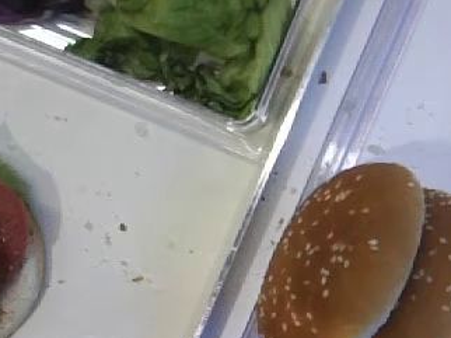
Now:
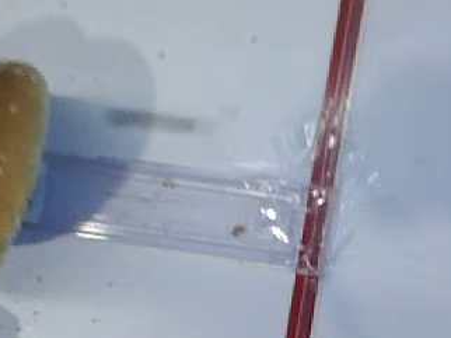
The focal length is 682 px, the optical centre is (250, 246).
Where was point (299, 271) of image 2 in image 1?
out of view
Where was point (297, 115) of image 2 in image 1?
out of view
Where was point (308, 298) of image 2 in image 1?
out of view
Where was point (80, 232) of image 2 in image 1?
out of view
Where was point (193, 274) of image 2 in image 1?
out of view
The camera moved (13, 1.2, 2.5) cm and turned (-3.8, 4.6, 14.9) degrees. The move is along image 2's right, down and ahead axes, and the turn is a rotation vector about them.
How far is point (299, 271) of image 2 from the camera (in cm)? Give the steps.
In image 1: out of view, so can't triangulate
Depth by eye ≈ 29.5 cm
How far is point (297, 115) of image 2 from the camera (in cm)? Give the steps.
In image 1: out of view, so can't triangulate
Depth by eye ≈ 29.0 cm
